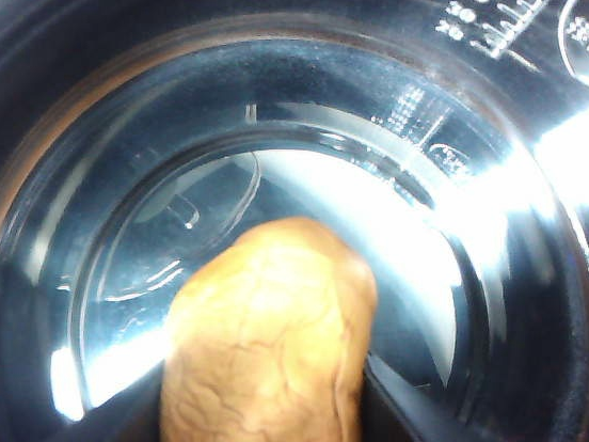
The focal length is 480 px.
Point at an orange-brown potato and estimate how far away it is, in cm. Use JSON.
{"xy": [269, 360], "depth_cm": 9.4}
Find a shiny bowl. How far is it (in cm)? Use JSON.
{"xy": [38, 211], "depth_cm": 15.5}
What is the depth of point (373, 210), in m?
0.164
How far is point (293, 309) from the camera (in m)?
0.097
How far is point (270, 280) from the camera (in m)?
0.099
